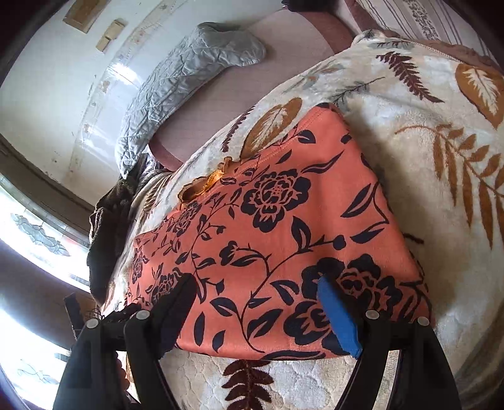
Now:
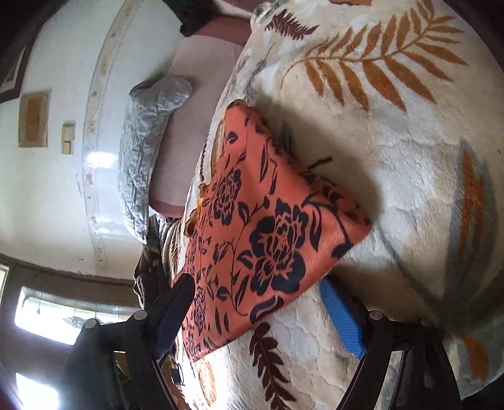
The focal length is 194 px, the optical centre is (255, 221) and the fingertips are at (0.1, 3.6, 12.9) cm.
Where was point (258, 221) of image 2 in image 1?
[321, 257]
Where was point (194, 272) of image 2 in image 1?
[178, 250]
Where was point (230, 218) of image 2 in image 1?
[271, 226]
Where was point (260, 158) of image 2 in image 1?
[354, 192]
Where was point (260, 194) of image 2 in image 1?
[332, 227]
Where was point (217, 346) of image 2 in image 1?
[180, 347]
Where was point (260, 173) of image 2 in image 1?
[348, 208]
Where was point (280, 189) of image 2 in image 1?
[377, 248]
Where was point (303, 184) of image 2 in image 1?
[413, 264]
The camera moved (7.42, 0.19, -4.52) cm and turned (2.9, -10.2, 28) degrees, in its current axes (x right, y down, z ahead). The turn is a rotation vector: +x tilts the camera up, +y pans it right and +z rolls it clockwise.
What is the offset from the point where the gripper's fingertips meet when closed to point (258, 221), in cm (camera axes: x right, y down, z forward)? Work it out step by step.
Same point in image 1: (321, 257)
Lens distortion: small
Without the rotation = (321, 257) rotated by (-2.9, 10.2, -28) degrees = (375, 223)
Shift in x = 375 - 258 = 117 px
Pixels from centre = 375 - 255 = 120 px
Depth = (focal length × move right - pixels from centre × move ahead) / shift = (194 × 7.42 - 120 × (-4.52)) / 117 = (1439.48 - (-542.4)) / 117 = 1981.88 / 117 = 16.9 cm
Right of the camera = (x - centre x) × depth / focal length = (258 - 255) × 16.9 / 194 = 0.3 cm
Down from the camera = (y - centre y) × depth / focal length = (221 - 221) × 16.9 / 194 = 0.0 cm
From the fingertips = (right, down, depth) - fingertips = (0.3, 0.0, 16.9) - (0.1, 3.6, 12.9) = (0.2, -3.6, 4.0) cm
Would the fingertips close on that exact spot? no
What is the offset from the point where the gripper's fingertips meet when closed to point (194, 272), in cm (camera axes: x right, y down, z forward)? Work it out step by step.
Same point in image 1: (178, 250)
Lens distortion: small
Without the rotation = (178, 250) rotated by (-2.9, 10.2, -28) degrees = (237, 282)
Shift in x = 237 - 194 = 43 px
Pixels from centre = 237 - 255 = -18 px
Depth = (focal length × move right - pixels from centre × move ahead) / shift = (194 × 7.42 - (-18) × (-4.52)) / 43 = (1439.48 - 81.36) / 43 = 1358.12 / 43 = 31.6 cm
Right of the camera ≈ -10.5 cm
Down from the camera ≈ 8.8 cm
From the fingertips = (right, down, depth) - fingertips = (-10.5, 8.8, 31.6) - (0.1, 3.6, 12.9) = (-10.6, 5.2, 18.7) cm
Would the fingertips close on that exact spot? no
